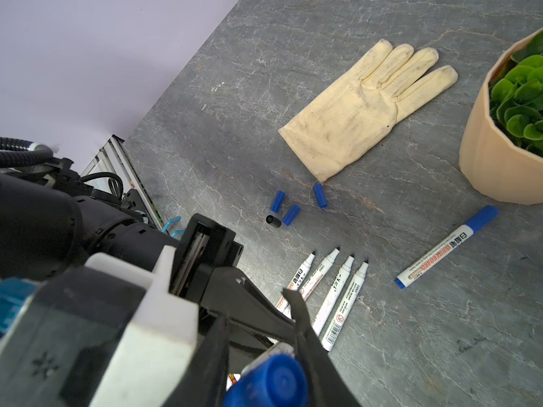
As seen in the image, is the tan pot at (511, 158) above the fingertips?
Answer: Yes
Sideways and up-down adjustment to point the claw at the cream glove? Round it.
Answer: Right by 0.17 metres, up by 0.03 metres
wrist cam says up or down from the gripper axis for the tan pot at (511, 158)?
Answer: Up
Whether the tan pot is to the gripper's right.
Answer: Yes
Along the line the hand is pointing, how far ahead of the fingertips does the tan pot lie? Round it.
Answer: 0.12 metres
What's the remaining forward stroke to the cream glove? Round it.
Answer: 0.31 metres
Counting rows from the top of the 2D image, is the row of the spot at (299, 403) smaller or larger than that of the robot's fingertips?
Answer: Larger
